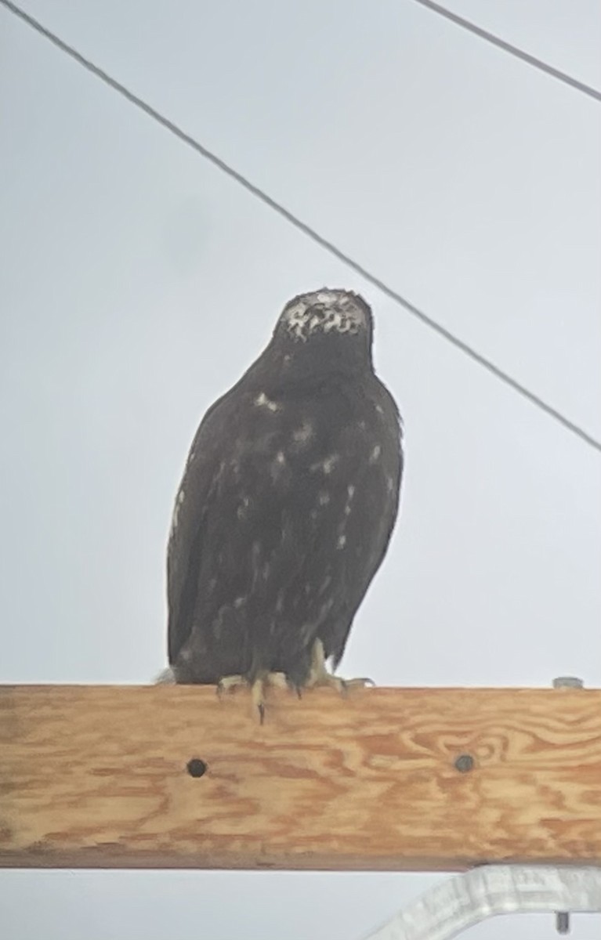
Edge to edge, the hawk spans 0.18 meters.
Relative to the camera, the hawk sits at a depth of 1.74 meters.
